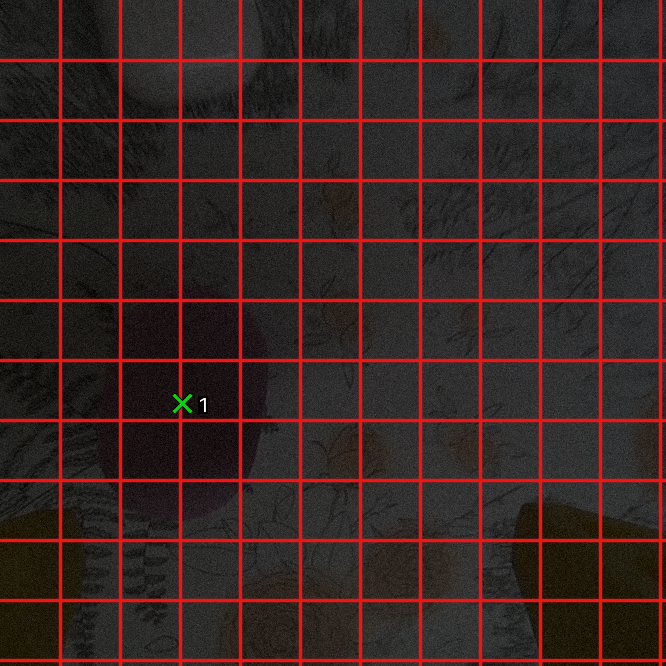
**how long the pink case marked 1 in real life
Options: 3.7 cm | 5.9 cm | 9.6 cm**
5.9 cm

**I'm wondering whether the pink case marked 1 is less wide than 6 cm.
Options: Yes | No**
Yes

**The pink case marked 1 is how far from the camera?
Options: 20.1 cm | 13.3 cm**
13.3 cm

